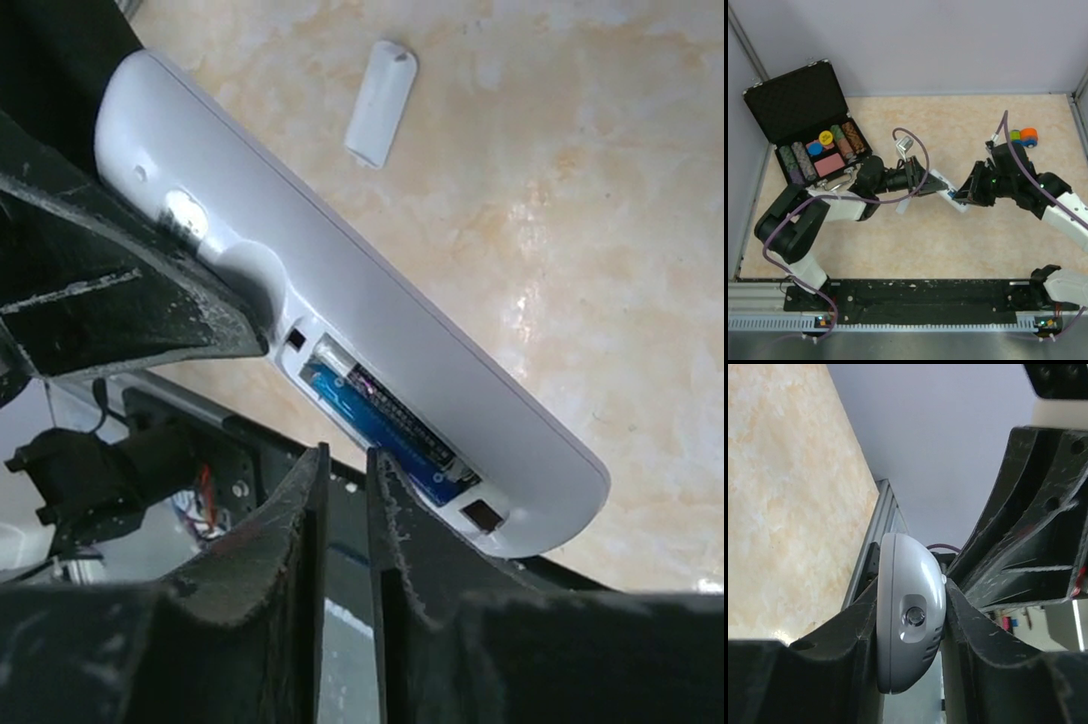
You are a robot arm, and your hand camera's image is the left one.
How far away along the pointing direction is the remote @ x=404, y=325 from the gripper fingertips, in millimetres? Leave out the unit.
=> 12
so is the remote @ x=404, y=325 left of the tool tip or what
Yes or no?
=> No
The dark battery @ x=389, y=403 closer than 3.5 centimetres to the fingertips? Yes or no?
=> Yes
